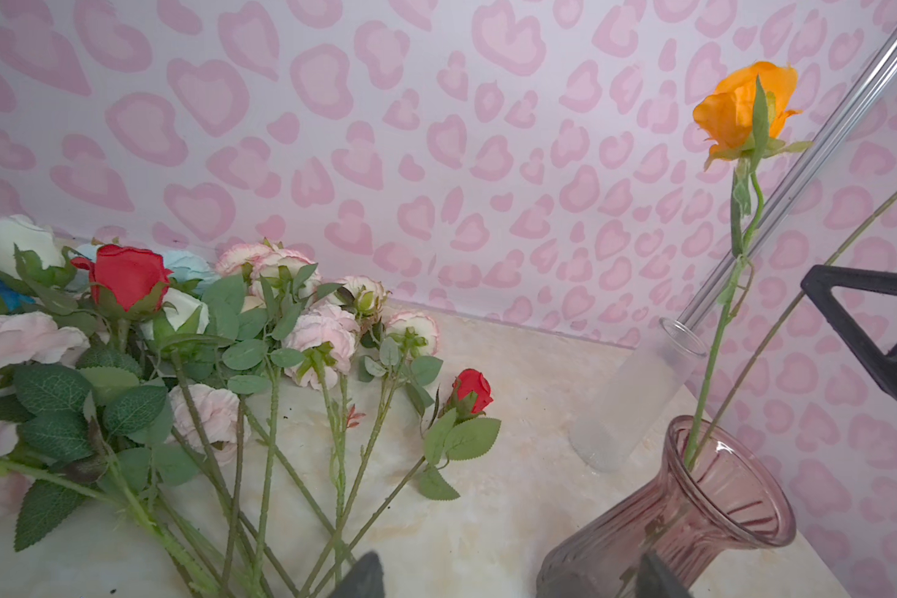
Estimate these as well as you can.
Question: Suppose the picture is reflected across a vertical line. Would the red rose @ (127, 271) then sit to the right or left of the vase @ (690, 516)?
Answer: right

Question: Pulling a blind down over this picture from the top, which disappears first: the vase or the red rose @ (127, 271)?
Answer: the red rose

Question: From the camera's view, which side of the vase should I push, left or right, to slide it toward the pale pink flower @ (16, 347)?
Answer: right

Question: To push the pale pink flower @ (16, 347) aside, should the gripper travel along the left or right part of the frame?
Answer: left

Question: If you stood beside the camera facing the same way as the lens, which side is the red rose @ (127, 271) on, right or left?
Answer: left

